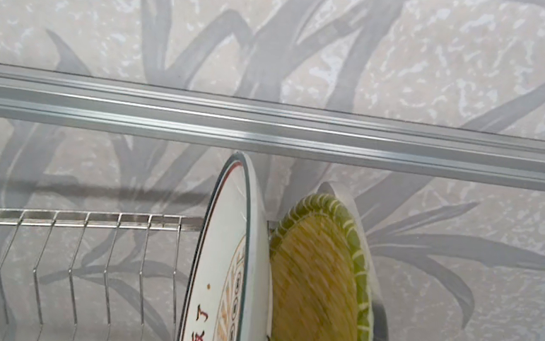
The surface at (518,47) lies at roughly 38.2 centimetres from the camera.
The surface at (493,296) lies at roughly 55.2 centimetres from the camera.
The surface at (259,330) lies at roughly 20.0 centimetres from the camera.
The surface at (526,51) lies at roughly 38.4 centimetres from the camera.
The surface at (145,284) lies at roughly 56.9 centimetres from the camera.
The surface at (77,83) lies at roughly 40.0 centimetres from the camera.
